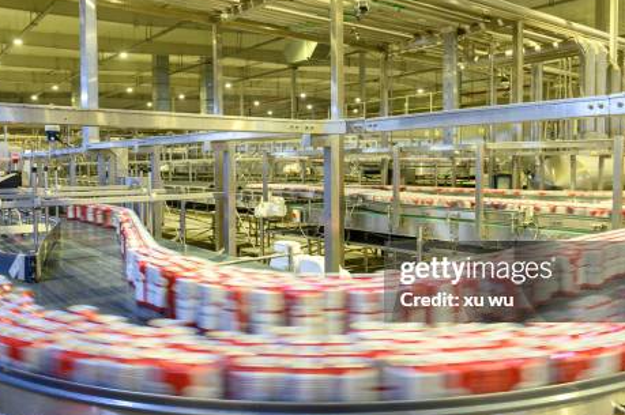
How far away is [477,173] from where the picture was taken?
396 cm

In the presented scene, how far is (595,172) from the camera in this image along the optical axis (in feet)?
20.8

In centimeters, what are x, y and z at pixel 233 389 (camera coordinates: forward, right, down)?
(113, -17, 40)

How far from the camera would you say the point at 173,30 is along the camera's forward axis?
30.2 feet

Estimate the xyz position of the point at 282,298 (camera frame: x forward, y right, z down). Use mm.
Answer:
(1547, -91, 275)

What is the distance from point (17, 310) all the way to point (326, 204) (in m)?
1.85

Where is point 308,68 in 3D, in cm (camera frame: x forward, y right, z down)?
(1188, -10, -328)

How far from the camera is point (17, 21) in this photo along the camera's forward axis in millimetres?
8830

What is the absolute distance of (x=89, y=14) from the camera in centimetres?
255

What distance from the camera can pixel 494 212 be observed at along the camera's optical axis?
4472 millimetres

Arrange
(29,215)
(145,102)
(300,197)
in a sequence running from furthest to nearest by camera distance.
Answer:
1. (145,102)
2. (300,197)
3. (29,215)

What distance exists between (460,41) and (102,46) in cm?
770

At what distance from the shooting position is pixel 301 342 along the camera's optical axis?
4.42ft

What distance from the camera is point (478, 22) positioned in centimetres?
415

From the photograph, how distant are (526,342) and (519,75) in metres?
3.54

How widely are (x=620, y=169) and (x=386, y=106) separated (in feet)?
9.36

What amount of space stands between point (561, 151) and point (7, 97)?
16.6m

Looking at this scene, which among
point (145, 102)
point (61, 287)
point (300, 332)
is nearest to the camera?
point (300, 332)

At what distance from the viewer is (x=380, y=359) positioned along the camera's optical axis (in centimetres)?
117

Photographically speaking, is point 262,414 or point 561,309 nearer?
point 262,414

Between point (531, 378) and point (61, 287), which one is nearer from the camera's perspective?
point (531, 378)

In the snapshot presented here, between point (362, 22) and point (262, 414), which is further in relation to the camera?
point (362, 22)

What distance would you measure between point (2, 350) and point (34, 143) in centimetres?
598
